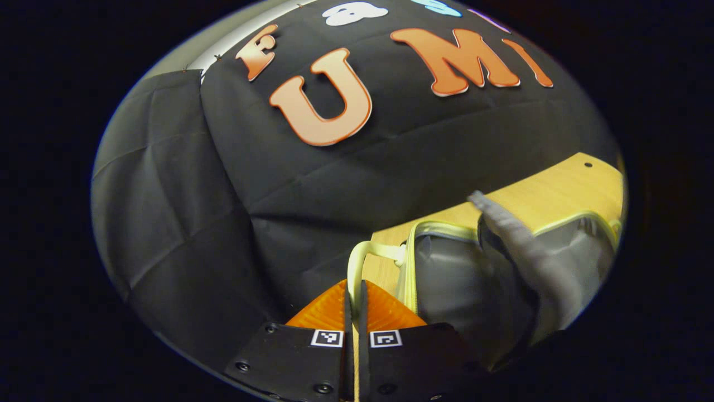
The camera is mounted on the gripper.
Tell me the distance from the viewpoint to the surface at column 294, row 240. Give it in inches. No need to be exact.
26

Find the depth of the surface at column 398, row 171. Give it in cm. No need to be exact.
57

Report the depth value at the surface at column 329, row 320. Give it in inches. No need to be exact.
3

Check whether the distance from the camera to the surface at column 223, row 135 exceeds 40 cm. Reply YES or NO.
YES

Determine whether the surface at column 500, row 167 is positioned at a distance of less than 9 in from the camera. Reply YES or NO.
NO

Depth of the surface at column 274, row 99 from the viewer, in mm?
475

